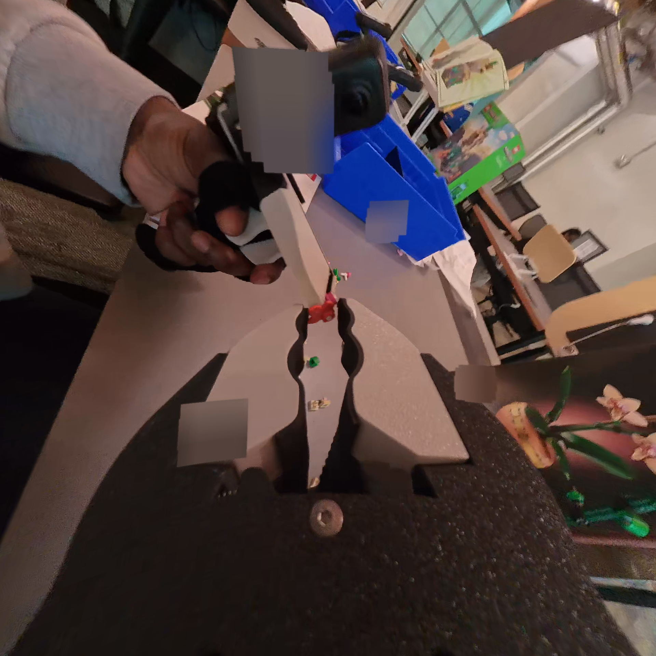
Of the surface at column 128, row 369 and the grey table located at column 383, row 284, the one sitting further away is the grey table located at column 383, row 284.
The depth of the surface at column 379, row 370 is 8.7cm.
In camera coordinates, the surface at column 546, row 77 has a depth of 472.7cm.
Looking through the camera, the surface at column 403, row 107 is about 394.9cm away.
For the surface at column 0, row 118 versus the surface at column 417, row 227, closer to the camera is the surface at column 0, row 118.
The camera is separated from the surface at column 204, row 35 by 63.7cm.
